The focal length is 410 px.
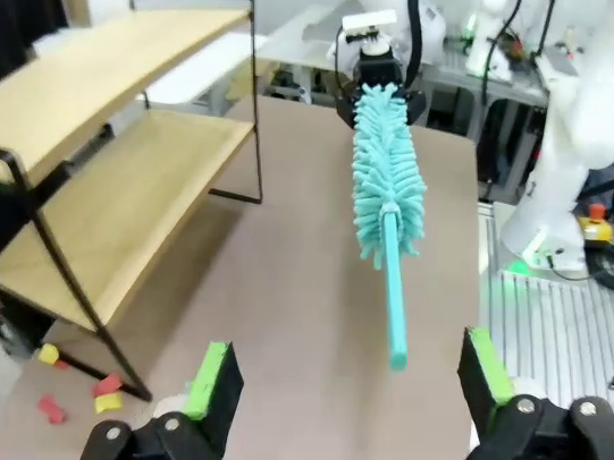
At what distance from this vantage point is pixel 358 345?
0.539 m

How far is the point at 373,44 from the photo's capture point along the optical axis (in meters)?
0.564

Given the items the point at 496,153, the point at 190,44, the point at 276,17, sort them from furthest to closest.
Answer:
1. the point at 276,17
2. the point at 496,153
3. the point at 190,44

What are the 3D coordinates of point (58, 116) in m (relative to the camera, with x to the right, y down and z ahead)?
(-0.200, -0.090, 0.280)

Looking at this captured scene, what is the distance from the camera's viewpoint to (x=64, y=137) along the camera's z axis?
25.7cm

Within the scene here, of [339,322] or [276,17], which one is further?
[276,17]

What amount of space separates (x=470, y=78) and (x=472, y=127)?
0.859 ft

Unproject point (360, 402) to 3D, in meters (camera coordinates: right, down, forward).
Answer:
(0.065, 0.214, 0.477)

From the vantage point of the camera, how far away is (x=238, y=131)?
1.973 ft

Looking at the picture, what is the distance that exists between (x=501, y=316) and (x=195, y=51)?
70.5 cm

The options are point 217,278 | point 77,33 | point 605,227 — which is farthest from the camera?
point 77,33

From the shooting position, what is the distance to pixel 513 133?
228.8 cm

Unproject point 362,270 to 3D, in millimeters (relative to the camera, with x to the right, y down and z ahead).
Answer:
(86, 63, 633)

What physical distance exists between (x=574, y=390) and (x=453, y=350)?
1.089ft

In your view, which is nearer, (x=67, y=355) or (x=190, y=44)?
(x=190, y=44)

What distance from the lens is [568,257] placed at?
812 millimetres

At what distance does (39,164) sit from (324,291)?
0.440 metres

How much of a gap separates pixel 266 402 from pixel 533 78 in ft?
6.767

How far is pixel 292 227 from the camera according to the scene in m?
0.695

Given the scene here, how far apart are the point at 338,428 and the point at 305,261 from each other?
0.272 m

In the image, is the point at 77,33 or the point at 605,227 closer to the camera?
the point at 605,227

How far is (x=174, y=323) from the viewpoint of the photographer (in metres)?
0.546

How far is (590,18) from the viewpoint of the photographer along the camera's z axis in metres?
2.627
